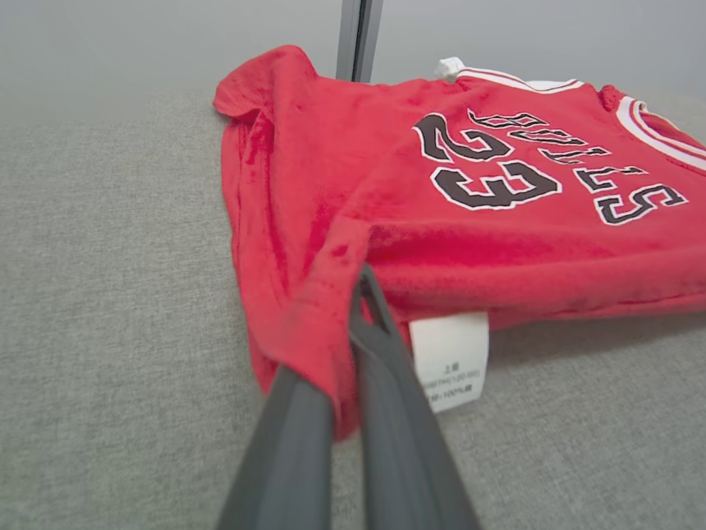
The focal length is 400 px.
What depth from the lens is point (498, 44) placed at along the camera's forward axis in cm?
69.4

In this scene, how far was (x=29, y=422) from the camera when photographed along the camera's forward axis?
5.10 inches

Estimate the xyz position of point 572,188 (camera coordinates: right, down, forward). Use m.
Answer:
(0.140, -0.049, 0.251)

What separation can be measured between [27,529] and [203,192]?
0.511 feet

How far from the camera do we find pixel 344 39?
0.619m

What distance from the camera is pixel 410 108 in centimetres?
31.2

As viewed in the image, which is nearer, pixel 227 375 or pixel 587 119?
pixel 227 375

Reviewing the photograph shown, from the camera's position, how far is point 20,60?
0.521 meters

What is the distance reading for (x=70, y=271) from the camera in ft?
0.562

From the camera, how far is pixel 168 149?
0.248 meters

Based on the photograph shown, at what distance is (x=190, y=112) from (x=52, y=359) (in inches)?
8.17

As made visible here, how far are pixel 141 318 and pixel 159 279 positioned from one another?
20 mm

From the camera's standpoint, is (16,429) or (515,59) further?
(515,59)

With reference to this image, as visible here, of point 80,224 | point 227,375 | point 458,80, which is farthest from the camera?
point 458,80

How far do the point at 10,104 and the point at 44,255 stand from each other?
7.92 inches

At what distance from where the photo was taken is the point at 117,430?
0.431 ft

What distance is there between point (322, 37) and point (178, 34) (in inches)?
8.30

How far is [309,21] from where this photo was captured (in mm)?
588

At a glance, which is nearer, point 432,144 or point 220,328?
point 220,328

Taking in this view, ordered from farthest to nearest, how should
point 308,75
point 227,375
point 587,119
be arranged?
point 587,119 > point 308,75 > point 227,375

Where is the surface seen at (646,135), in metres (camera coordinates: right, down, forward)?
(0.252, -0.111, 0.330)

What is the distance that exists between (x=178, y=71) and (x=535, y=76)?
650 mm

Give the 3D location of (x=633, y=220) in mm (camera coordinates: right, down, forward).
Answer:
(165, -26, 230)
